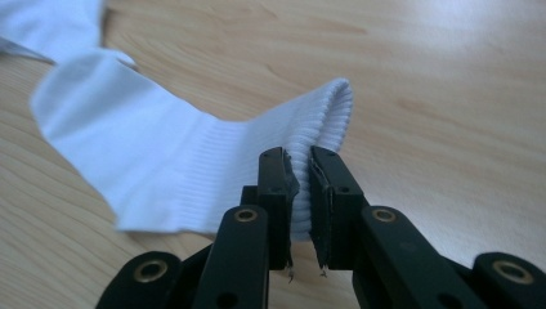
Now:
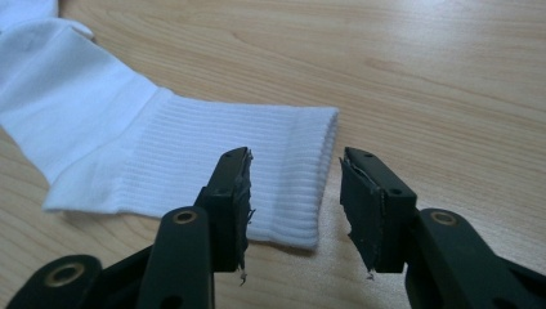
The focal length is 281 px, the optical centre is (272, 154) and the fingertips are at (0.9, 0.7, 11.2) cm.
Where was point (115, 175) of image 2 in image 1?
[172, 197]
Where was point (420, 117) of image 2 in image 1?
[450, 162]
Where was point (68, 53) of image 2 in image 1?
[115, 82]
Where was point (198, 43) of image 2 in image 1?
[236, 74]
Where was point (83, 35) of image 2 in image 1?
[126, 65]
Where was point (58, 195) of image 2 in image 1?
[128, 217]
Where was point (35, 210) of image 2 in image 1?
[91, 235]
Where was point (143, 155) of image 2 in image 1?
[195, 177]
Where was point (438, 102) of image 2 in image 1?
[467, 147]
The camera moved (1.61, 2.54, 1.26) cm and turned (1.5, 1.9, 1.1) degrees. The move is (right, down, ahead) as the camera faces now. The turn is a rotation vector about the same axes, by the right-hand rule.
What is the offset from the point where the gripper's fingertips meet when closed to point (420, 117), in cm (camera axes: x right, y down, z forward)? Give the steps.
Match in image 1: (450, 162)
Lens distortion: small
Without the rotation = (450, 162) rotated by (-1.5, -1.9, -1.1) degrees = (438, 166)
Shift in y = 166 - 117 = 49 px
Pixels from centre = 166 - 154 = 12 px
Depth = (focal length · move down - pixels from centre · move ahead) / shift = (281 · 2.54 - 12 · 1.26) / 49 = (713.74 - 15.12) / 49 = 698.62 / 49 = 14.3 cm
Right of the camera = (x - centre x) · depth / focal length = (420 - 272) · 14.3 / 281 = 7.5 cm
Down from the camera = (y - centre y) · depth / focal length = (117 - 154) · 14.3 / 281 = -1.9 cm
Offset = (right, down, depth) - fingertips = (7.5, -1.9, 14.3) - (0.9, 0.7, 11.2) = (6.6, -2.6, 3.1) cm
If I closed now, would that point be between the fingertips? no
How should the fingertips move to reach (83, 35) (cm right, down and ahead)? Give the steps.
Match in image 1: (126, 65)
Lens distortion: small
Without the rotation = (126, 65) rotated by (-1.5, -1.9, -1.1) degrees = (114, 74)
Shift in y = 74 - 35 = 39 px
Pixels from centre = 74 - 154 = -80 px
Depth = (focal length · move down - pixels from centre · move ahead) / shift = (281 · 2.54 - (-80) · 1.26) / 39 = (713.74 - (-100.8)) / 39 = 814.54 / 39 = 20.9 cm
Right of the camera ≈ -14.3 cm
Down from the camera ≈ -8.9 cm
Offset = (right, down, depth) - fingertips = (-14.3, -8.9, 20.9) - (0.9, 0.7, 11.2) = (-15.2, -9.6, 9.7) cm
If I closed now, would that point be between the fingertips? no
